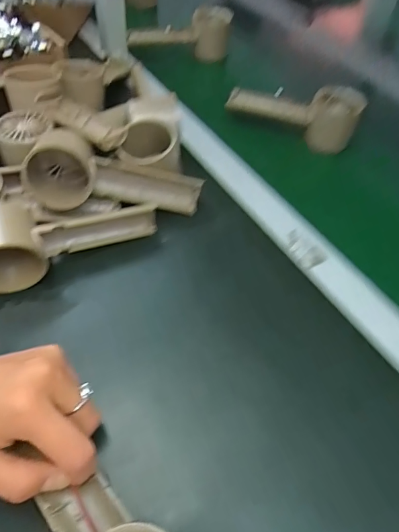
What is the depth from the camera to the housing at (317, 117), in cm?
48.7
